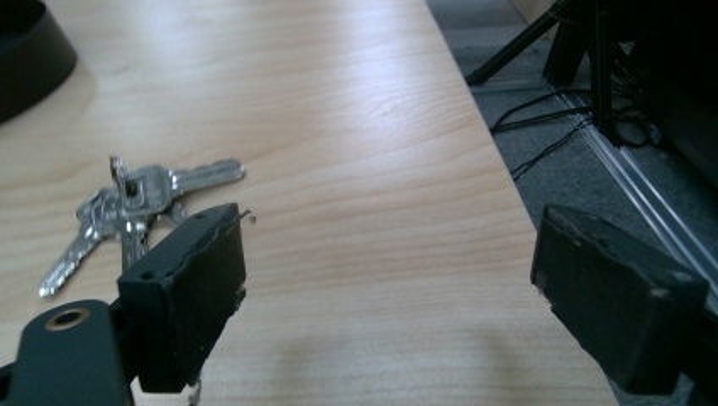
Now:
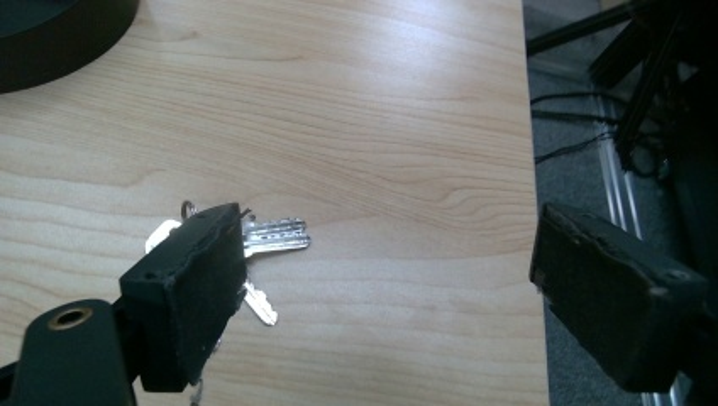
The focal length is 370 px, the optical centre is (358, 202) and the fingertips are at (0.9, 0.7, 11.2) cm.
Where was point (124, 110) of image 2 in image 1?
[61, 130]
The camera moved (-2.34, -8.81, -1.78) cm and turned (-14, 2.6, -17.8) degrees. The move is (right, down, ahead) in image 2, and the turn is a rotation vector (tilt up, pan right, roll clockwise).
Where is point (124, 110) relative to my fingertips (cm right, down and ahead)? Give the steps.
In image 1: (61, 130)
Lens distortion: small
With the camera's turn undone = (61, 130) rotated by (14, -2.6, 17.8) degrees = (52, -84)
Parallax in y = -84 - 110 = -194 px
Pixels from centre = -84 - 202 = -286 px
Depth = (focal length × move down - pixels from centre × move ahead) / parallax = (370 × (-8.81) - (-286) × (-1.78)) / (-194) = (-3259.7 - 509.08) / (-194) = -3768.78 / (-194) = 19.4 cm
Right of the camera ≈ -12.4 cm
Down from the camera ≈ -4.9 cm
Offset = (right, down, depth) - fingertips = (-12.4, -4.9, 19.4) - (0.9, 0.7, 11.2) = (-13.3, -5.6, 8.2) cm
Between the fingers? no
